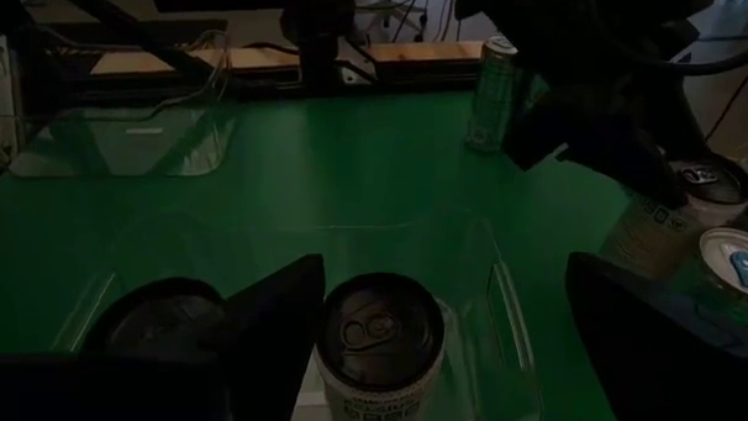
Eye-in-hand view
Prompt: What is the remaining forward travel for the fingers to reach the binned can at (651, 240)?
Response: 15.5 centimeters

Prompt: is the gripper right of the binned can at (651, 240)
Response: no

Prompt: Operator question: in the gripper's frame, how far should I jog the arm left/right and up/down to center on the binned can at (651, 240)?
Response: right by 16.7 centimeters, down by 6.8 centimeters

